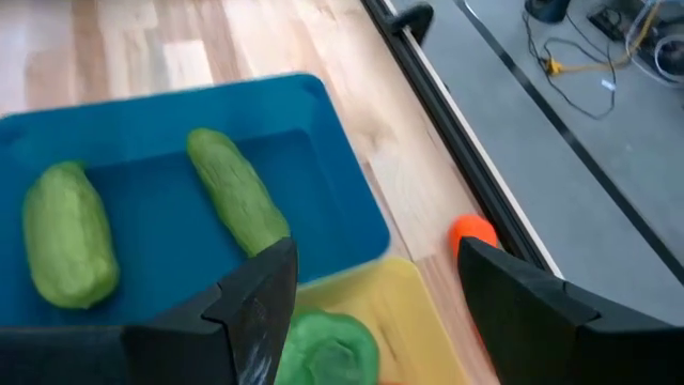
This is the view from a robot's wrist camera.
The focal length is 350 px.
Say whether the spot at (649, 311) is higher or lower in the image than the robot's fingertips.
lower

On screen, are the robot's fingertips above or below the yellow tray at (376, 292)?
above

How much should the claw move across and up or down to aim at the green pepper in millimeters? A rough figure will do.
left: 18 mm, down: 103 mm

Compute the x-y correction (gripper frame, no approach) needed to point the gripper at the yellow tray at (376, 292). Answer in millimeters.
right: 18 mm, down: 130 mm

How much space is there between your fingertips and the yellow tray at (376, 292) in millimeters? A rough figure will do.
203 mm

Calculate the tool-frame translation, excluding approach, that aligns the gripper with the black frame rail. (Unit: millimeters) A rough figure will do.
right: 82 mm, up: 115 mm

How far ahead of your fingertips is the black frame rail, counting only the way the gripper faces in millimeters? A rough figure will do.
418 mm

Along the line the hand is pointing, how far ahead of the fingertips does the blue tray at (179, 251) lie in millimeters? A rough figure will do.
160 mm

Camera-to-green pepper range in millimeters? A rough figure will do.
203 mm

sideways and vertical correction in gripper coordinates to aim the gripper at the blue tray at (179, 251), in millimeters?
left: 150 mm, down: 92 mm

